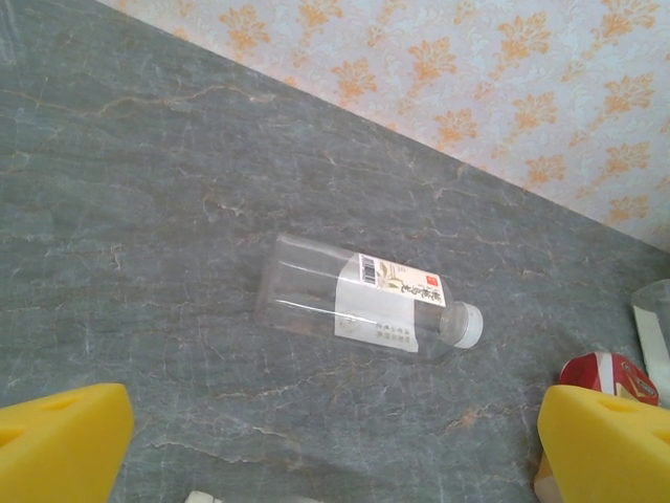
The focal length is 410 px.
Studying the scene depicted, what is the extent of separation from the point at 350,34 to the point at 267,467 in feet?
1.44

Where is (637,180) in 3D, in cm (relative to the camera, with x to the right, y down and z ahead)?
(40.9, -9.5, 54.3)

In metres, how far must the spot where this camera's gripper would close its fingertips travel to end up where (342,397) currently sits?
0.24

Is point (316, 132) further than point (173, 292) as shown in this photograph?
Yes

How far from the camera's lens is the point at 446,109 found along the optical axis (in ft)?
1.68

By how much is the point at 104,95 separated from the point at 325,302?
0.30 metres

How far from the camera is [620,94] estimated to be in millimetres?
463

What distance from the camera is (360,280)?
0.32 m

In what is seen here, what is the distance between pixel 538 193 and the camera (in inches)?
22.97

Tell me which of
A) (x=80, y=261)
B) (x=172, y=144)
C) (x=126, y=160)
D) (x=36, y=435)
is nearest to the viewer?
(x=36, y=435)

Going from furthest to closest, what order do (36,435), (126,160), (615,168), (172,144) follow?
(615,168) > (172,144) > (126,160) > (36,435)

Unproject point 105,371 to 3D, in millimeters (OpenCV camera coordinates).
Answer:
(-150, 79, 273)

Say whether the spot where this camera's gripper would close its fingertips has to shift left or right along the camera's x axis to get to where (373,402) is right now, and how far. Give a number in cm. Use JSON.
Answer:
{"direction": "right", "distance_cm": 3.4}

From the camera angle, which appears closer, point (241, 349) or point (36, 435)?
point (36, 435)

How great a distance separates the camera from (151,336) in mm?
295

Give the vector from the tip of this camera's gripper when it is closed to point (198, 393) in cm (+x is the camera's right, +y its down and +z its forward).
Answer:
(-9.3, 6.4, 19.3)

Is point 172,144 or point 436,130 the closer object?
point 172,144

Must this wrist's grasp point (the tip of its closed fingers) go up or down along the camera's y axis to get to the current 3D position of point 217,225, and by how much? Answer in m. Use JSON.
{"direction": "up", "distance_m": 0.058}

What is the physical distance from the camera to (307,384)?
1.043ft

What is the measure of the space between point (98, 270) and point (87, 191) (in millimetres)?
76

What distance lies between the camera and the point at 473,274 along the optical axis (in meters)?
0.45

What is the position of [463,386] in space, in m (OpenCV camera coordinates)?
(0.120, 0.120, 0.368)

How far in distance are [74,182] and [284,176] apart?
0.612ft

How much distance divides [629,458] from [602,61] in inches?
19.86

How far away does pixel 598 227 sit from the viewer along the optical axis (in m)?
0.60

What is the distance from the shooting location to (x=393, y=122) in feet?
1.76

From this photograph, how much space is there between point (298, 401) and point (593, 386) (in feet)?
0.83
